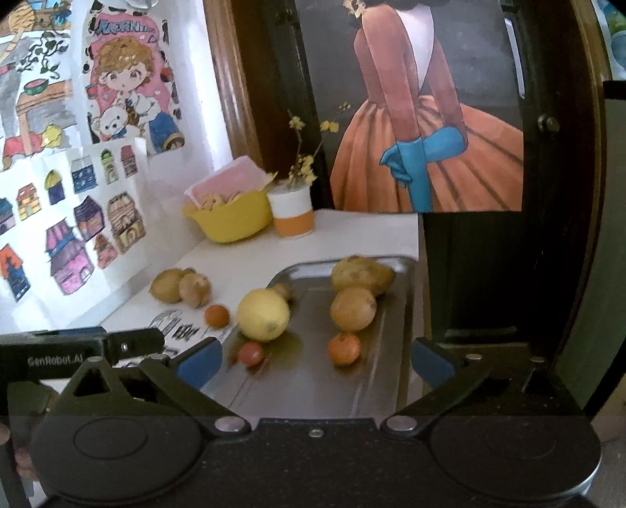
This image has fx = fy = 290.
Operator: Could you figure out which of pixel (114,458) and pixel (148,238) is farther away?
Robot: Pixel (148,238) lies farther out.
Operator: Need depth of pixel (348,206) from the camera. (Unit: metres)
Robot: Close to 0.901 meters.
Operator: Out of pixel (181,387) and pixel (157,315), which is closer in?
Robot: Closer: pixel (181,387)
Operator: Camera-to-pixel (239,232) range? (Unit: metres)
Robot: It's about 0.583 meters away.
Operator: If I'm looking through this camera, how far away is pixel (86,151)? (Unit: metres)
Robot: That's 0.354 meters.
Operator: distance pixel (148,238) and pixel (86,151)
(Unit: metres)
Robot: My estimate is 0.221 meters.
